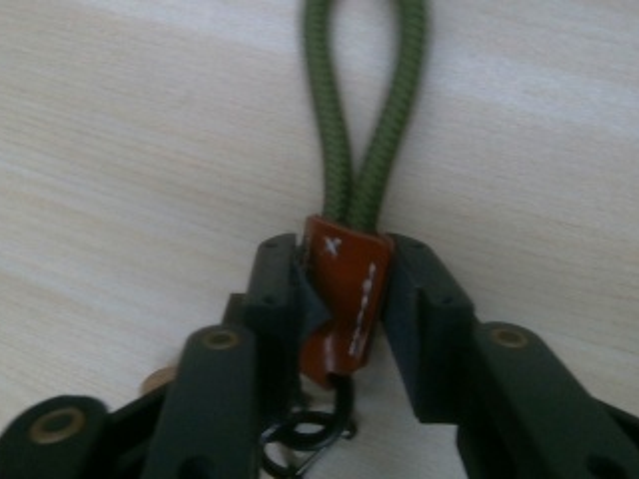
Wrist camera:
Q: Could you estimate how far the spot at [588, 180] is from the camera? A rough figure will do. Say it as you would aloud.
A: One hundred six millimetres.
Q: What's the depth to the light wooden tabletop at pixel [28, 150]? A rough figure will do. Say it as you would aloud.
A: One hundred twenty-six millimetres.
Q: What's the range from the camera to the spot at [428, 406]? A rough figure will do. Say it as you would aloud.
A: Seventy-seven millimetres.
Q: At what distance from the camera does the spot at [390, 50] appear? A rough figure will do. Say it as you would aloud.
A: One hundred nine millimetres.
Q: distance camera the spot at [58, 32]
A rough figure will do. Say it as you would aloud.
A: One hundred twenty millimetres.
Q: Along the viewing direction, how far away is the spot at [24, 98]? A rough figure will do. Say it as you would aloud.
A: One hundred twenty-four millimetres.
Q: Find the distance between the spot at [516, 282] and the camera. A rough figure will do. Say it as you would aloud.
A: One hundred eleven millimetres.
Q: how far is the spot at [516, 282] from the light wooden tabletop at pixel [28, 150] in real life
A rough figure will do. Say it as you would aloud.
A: One hundred forty-three millimetres.
